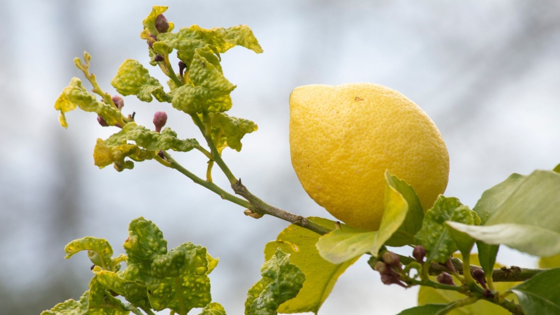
the leaf with bumps at (85, 104) camera range = 15.0 in
the pale green leaf at (308, 265) camera range = 16.0 in
the lemon at (363, 148) camera range = 14.5 in
the green leaf at (135, 151) camera range = 15.0 in
pixel (325, 150) camera range = 14.8 in
pixel (194, 251) camera range = 13.9 in
camera-to-pixel (306, 138) distance = 15.2 in
pixel (414, 145) z distance from camera = 14.7 in
